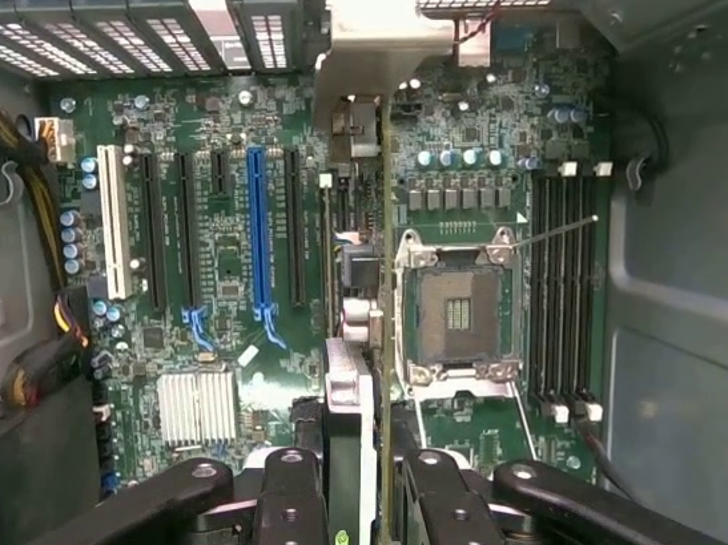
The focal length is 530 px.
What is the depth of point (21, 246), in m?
0.275
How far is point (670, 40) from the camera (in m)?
0.231
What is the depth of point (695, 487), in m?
0.251
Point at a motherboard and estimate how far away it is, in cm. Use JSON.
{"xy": [220, 237], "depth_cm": 30.6}
